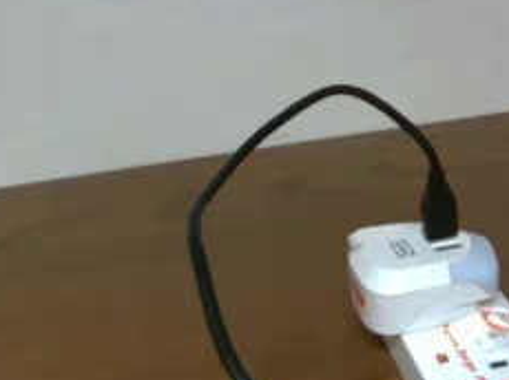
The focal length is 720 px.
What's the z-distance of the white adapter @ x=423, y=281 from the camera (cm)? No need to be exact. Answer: Approx. 34 centimetres
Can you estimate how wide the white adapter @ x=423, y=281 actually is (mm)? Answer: Approx. 69 millimetres
